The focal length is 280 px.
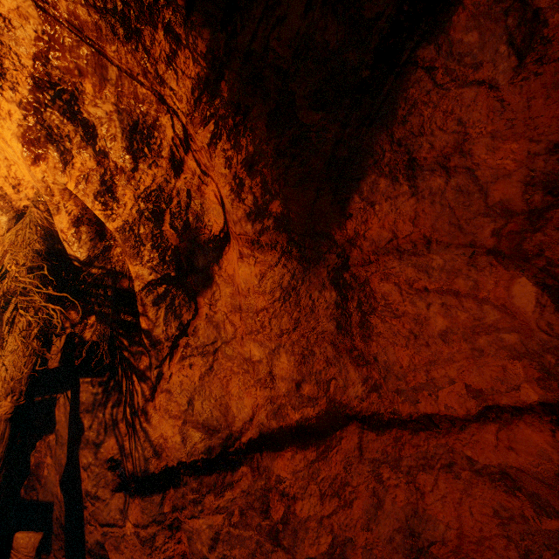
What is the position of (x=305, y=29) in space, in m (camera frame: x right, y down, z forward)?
(0.13, -1.27, 1.42)

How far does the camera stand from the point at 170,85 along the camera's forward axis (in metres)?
1.37

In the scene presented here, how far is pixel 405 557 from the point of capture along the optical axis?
1364 millimetres

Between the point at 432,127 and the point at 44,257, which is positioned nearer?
the point at 432,127

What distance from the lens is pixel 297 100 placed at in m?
1.55

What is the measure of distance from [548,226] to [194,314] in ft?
6.62

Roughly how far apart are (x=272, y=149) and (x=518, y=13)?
54.0 inches

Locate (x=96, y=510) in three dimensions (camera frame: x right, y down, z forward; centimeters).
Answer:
(-140, 177, 214)

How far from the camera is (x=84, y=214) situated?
6.30 ft

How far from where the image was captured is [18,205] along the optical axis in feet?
7.22

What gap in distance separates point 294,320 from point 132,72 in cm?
157

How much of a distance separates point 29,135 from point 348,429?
8.08 feet

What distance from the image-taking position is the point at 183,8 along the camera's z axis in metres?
1.19

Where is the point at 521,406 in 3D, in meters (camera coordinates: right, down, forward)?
(1.08, 0.57, 1.25)

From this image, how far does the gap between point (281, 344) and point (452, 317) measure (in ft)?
3.06

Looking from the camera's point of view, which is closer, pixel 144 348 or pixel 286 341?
pixel 286 341

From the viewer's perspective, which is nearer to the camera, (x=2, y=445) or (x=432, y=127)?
(x=432, y=127)

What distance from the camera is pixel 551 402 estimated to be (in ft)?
3.93

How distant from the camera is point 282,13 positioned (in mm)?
1349

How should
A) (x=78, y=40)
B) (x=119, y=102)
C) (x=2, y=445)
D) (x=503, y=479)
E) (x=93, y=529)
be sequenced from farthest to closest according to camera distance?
1. (x=93, y=529)
2. (x=2, y=445)
3. (x=119, y=102)
4. (x=78, y=40)
5. (x=503, y=479)

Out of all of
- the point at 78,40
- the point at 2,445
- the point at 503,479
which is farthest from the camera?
the point at 2,445

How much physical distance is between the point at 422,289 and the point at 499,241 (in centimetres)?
42

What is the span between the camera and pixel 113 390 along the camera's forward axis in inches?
91.4
